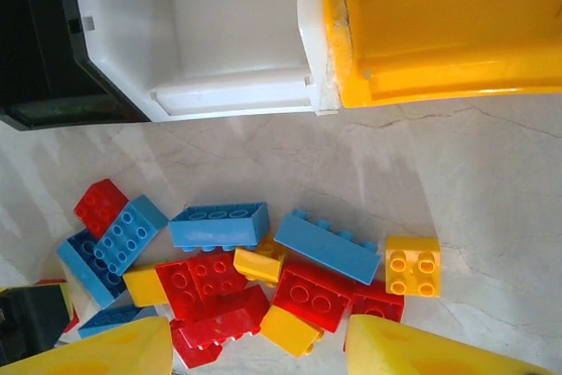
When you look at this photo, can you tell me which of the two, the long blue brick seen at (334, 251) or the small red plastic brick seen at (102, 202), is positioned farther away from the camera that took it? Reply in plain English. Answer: Between the small red plastic brick seen at (102, 202) and the long blue brick seen at (334, 251), the one that lies farther from the camera is the small red plastic brick.
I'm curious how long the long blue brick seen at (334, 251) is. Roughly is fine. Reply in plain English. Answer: End to end, the long blue brick seen at (334, 251) spans about 6 centimeters.
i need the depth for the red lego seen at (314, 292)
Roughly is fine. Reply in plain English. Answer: From where the picture was taken, the red lego seen at (314, 292) is about 27 centimeters away.
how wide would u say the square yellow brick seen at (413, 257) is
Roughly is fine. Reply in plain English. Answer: Edge to edge, the square yellow brick seen at (413, 257) spans 3 centimeters.
